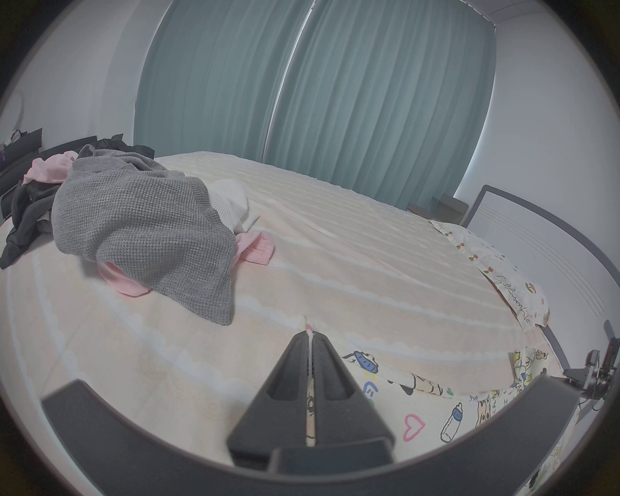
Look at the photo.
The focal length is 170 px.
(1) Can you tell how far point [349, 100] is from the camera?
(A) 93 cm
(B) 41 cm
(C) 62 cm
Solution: (A) 93 cm
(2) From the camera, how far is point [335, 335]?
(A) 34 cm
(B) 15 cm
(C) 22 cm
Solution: (B) 15 cm
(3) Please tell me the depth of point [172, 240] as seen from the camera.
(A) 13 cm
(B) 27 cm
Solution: (A) 13 cm
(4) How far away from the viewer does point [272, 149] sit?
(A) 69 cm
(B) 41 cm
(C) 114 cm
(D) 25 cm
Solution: (C) 114 cm
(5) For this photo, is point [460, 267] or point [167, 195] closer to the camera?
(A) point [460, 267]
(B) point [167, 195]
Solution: (B) point [167, 195]
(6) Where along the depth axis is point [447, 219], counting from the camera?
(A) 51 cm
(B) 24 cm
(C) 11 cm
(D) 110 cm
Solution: (D) 110 cm
